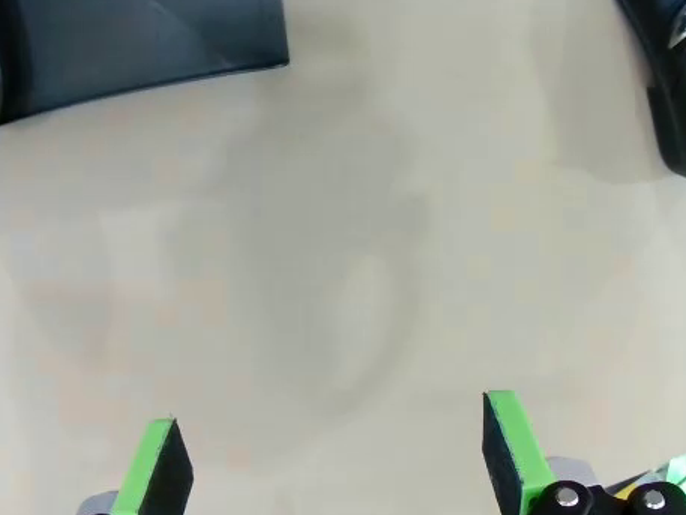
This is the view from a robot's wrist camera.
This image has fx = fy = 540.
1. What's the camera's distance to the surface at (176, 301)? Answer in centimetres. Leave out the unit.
33.3
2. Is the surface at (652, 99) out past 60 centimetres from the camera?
No
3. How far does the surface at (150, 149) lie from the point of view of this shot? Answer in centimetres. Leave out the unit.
30.7
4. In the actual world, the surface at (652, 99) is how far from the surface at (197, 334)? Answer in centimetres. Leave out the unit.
35.5
